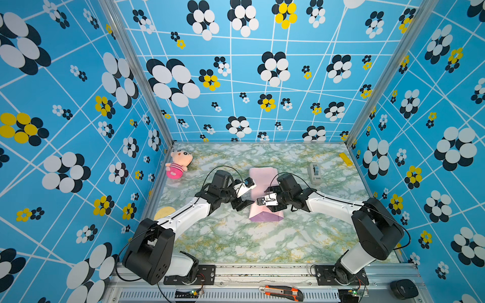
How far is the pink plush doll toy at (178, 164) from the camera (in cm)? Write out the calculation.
Physical size ≈ 17.5 cm
Edges: (170, 178), (185, 150)
Size in the image = √((185 - 170)² + (178 - 150)²) = 32 px
Focal length ≈ 190 px
Depth = focal length · physical size / size in the image = 190 · 17.5 / 32 = 103.9 cm
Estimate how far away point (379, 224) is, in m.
0.494
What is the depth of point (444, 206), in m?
0.657
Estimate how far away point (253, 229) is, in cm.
87.6
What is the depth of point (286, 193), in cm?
76.3
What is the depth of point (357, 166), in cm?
116.1
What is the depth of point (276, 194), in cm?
81.5
